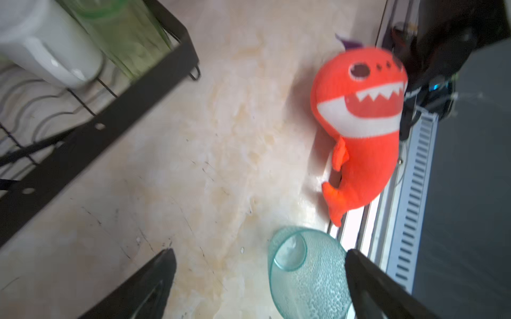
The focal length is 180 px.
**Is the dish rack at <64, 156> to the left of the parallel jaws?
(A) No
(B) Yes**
(B) Yes

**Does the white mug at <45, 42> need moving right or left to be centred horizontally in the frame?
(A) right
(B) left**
(A) right

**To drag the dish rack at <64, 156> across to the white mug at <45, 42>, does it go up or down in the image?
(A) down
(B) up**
(B) up

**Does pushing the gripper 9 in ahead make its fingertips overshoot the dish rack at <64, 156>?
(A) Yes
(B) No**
(A) Yes

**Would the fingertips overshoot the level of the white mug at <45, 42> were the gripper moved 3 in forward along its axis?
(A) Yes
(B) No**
(B) No

